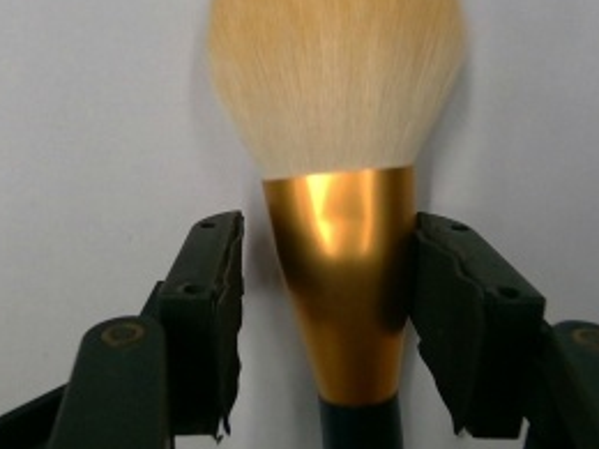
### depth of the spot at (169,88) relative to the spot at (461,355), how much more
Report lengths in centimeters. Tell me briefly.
Something like 3.8cm.

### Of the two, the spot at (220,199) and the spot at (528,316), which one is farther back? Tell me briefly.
The spot at (220,199) is farther.

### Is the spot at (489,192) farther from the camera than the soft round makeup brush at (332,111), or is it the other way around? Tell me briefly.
The spot at (489,192) is deeper.

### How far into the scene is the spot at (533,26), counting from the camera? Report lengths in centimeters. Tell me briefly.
Estimated at 11.4cm.

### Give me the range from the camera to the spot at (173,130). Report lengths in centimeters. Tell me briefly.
I'd say 11.4cm.

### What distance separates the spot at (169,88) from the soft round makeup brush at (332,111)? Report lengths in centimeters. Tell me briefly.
About 5.0cm apart.

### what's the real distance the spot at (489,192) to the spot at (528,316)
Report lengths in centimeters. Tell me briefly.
Looks like 5.4cm.

